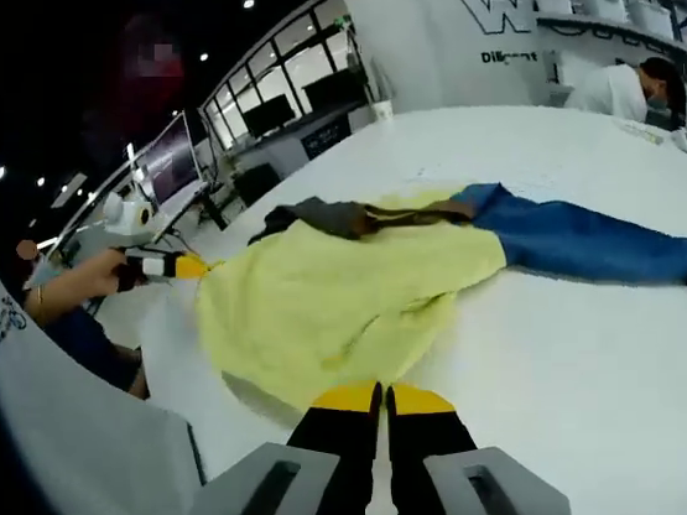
Estimate how far from the lens the surface at (509, 138) is. I need it in metres.

0.477 m

How far back from the lens is the surface at (180, 336), in metres?

0.380 m

Is the surface at (266, 350) less than 0.11 m from the camera? Write 1 for yes and 0 for no.

0

From this vantage point, how far off is the surface at (240, 228), in metres?

0.633 m

Straight-line distance, the surface at (509, 138) to the surface at (251, 399), in metres?

0.688 m

camera to the surface at (251, 399) distance pls
I need it in metres.

0.235 m

